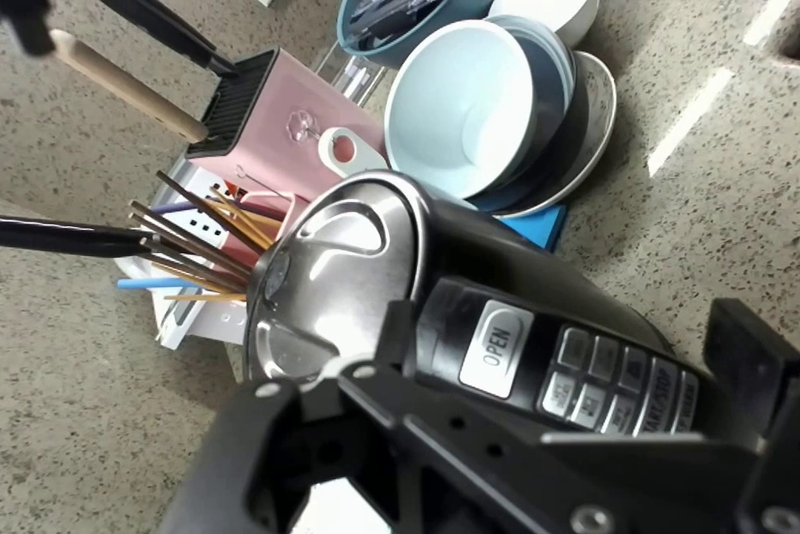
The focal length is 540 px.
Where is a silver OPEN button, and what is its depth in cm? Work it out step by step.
Location: (496, 348)
Opposite edges: (482, 390), (509, 305)
Size in pixels = √((509 − 482)² + (390 − 305)²) = 89 px
Actual size ≈ 2.9 cm
Distance = focal length × actual size / size in pixels = 540 × 2.9 / 89 = 17.6 cm
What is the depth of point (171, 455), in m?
0.527
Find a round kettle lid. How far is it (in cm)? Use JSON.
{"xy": [341, 260], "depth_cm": 22.0}
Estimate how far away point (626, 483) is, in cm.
8.6
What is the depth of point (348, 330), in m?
0.207
